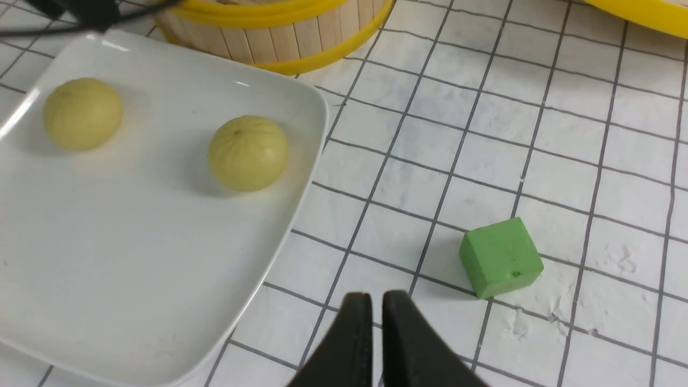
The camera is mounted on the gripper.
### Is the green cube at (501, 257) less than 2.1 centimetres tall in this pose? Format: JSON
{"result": false}

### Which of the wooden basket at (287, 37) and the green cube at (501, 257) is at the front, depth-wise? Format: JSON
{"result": "green cube"}

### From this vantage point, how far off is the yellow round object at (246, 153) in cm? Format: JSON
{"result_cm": 31.3}

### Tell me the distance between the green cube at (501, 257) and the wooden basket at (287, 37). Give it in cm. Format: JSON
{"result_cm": 22.3}

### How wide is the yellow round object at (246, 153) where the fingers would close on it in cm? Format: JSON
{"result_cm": 5.1}

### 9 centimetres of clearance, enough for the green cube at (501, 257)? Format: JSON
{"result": true}

